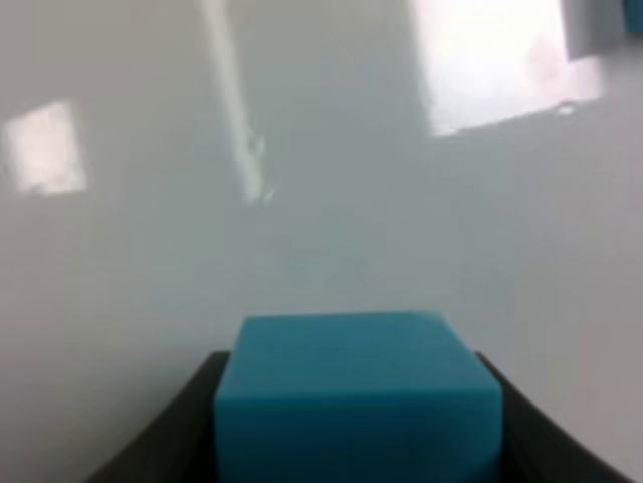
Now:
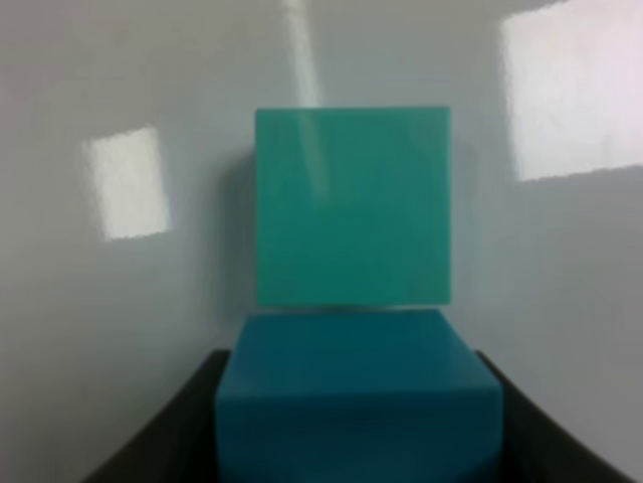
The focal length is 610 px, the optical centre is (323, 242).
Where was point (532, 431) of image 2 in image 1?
on the gripper
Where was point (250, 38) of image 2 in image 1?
out of view
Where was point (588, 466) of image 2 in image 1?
on the gripper
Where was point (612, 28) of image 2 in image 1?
out of view
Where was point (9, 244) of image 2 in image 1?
out of view
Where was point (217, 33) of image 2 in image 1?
out of view
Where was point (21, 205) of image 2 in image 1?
out of view
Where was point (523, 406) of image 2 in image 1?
on the gripper
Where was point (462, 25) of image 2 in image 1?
out of view
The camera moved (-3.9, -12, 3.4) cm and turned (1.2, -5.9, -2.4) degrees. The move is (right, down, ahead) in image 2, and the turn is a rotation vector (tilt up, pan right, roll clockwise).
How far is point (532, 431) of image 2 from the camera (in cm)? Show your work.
In image 1: it moves with the camera, so can't triangulate
Depth ≈ 11.0 cm
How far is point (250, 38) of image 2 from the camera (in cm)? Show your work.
In image 1: out of view, so can't triangulate
Depth ≈ 18.9 cm
